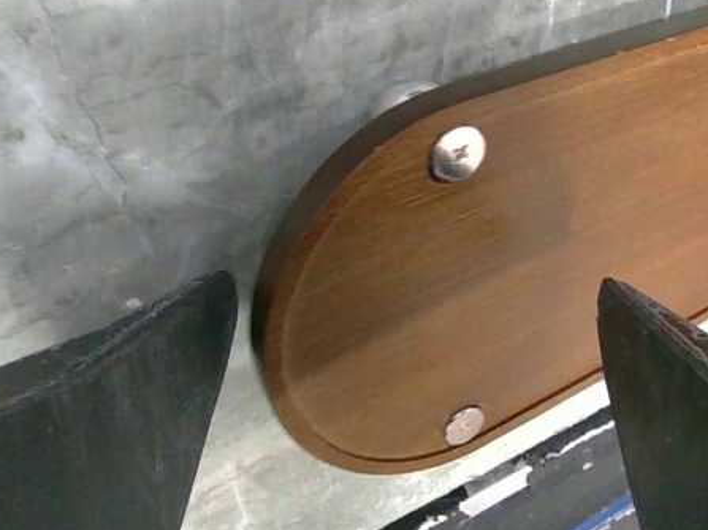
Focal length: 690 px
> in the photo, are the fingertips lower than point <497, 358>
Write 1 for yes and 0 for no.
0
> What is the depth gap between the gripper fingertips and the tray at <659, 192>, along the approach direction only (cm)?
3.6
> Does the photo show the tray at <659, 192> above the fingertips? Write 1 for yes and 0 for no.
1
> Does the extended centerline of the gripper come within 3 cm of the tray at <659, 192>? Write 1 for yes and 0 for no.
0
